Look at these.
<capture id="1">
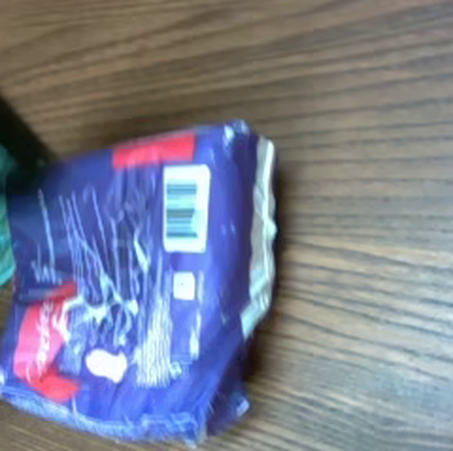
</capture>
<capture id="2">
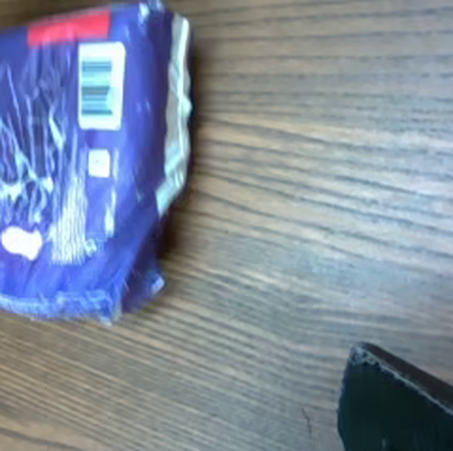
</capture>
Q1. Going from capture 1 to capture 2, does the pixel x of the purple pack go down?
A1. yes

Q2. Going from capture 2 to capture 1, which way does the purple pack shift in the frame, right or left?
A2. right

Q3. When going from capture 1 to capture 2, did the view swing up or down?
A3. down

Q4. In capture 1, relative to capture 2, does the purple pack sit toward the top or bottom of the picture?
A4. bottom

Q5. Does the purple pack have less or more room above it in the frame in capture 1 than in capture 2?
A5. more

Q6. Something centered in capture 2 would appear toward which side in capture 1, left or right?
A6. right

